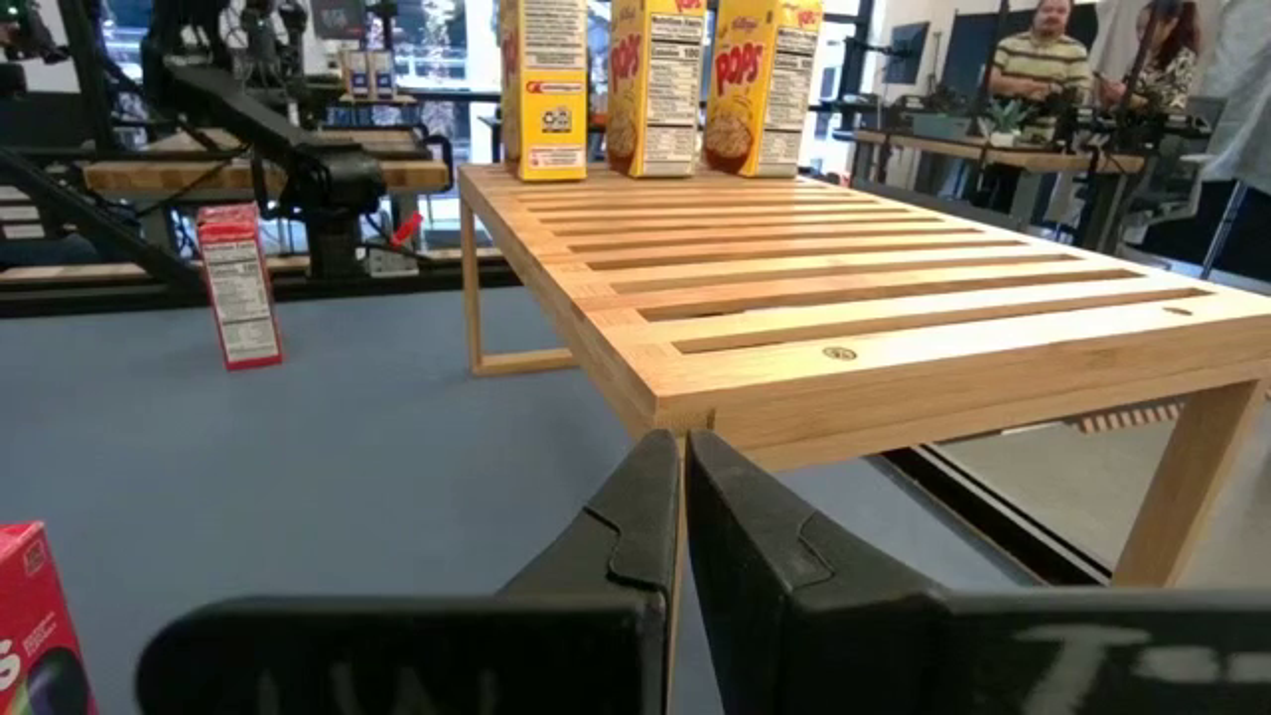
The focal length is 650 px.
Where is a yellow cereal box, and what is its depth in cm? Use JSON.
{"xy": [765, 28], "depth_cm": 42.5}
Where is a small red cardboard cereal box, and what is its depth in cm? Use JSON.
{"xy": [235, 275], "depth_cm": 51.0}
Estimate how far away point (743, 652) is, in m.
0.071
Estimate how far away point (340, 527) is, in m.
0.355
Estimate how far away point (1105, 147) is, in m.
2.351
